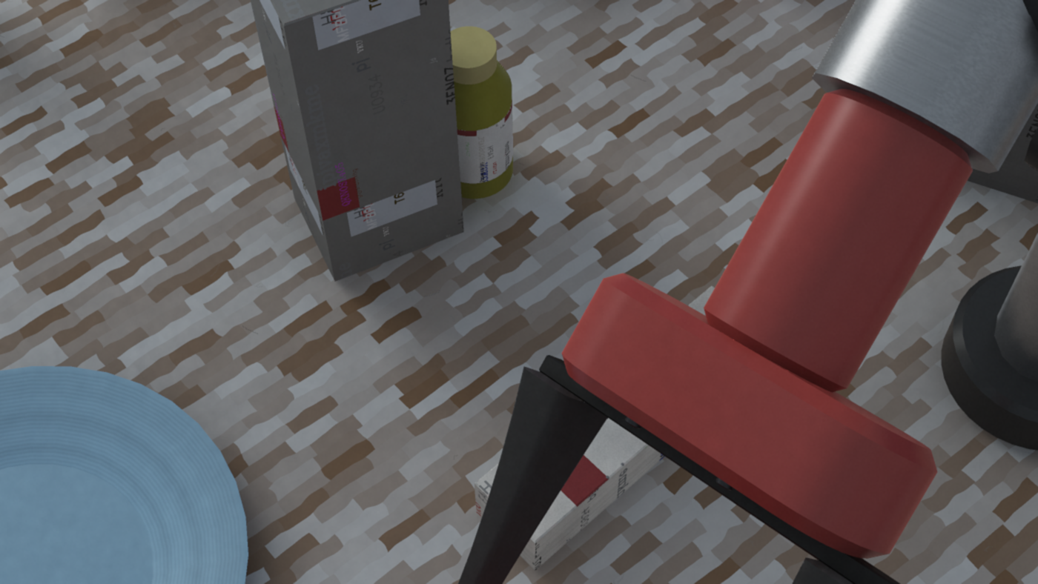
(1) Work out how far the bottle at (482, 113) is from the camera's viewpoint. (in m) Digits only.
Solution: 0.804
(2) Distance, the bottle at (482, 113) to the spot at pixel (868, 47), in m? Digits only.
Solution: 0.426
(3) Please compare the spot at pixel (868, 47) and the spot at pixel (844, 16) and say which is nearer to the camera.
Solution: spot at pixel (868, 47)
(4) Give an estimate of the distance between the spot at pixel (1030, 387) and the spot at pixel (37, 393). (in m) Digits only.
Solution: 0.512
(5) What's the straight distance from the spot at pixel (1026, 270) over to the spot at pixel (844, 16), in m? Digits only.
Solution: 0.280
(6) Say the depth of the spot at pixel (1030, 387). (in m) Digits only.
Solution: 0.753
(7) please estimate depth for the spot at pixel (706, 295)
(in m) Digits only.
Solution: 0.786
